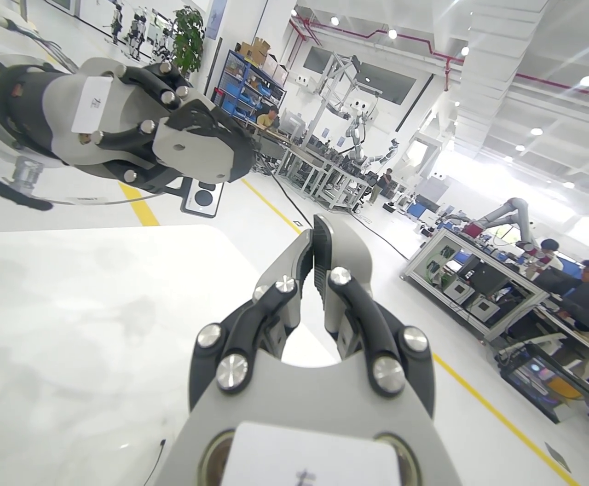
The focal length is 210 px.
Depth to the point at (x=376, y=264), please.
2922 millimeters
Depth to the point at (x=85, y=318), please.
290 millimeters
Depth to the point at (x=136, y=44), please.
4496 millimeters
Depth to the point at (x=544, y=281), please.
2260 millimeters
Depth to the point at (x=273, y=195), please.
3178 millimeters
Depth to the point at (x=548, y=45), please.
3065 millimeters
